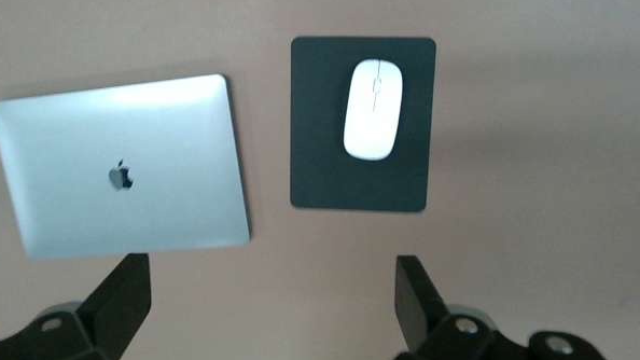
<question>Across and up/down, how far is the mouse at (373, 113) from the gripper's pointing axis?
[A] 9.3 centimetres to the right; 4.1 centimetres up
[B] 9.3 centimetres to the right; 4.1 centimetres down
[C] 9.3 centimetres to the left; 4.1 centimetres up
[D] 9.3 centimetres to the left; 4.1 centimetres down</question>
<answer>[A]</answer>
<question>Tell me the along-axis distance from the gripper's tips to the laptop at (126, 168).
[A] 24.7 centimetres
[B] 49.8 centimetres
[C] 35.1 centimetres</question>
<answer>[C]</answer>
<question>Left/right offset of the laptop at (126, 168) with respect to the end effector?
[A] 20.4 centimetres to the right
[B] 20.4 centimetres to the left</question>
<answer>[B]</answer>
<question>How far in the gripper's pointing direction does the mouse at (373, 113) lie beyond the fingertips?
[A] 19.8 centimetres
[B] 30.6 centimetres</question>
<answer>[B]</answer>
